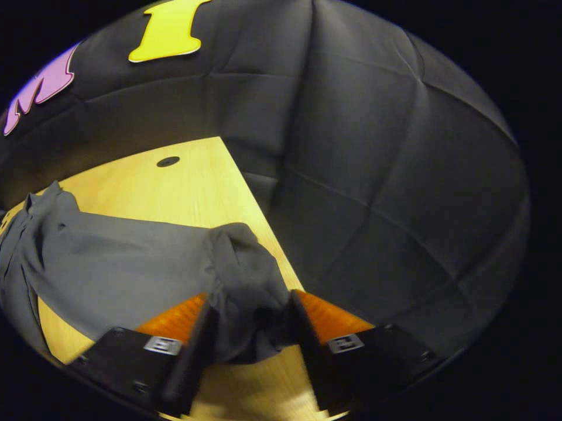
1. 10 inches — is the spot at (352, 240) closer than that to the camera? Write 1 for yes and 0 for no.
0
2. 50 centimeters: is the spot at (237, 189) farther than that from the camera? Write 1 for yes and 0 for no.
0
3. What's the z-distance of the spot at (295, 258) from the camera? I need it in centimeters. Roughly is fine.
The z-distance from the camera to the spot at (295, 258) is 58 centimeters.
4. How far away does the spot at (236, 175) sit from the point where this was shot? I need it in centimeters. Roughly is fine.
The depth of the spot at (236, 175) is 30 centimeters.
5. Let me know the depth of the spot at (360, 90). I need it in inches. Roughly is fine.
The spot at (360, 90) appears at a camera distance of 11 inches.
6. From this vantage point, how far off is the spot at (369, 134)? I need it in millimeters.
Relative to the camera, the spot at (369, 134) sits at a depth of 321 millimeters.
